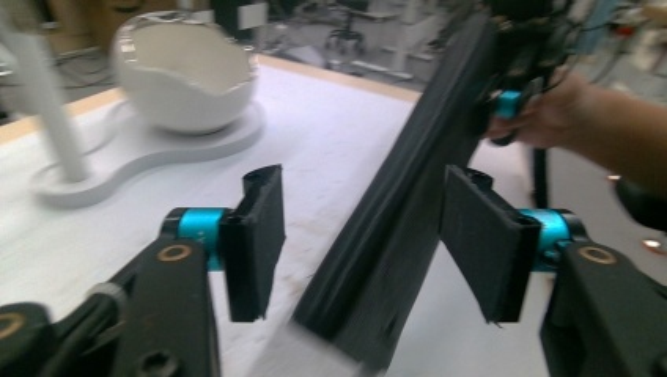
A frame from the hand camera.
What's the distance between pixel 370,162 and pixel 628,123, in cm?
~24.7 cm.
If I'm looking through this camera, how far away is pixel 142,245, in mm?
~251 mm.
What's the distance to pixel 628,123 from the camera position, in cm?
~31.7 cm.
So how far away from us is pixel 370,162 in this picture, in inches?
~15.3 in.
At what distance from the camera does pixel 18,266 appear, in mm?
~225 mm.
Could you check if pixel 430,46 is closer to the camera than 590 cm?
Yes.
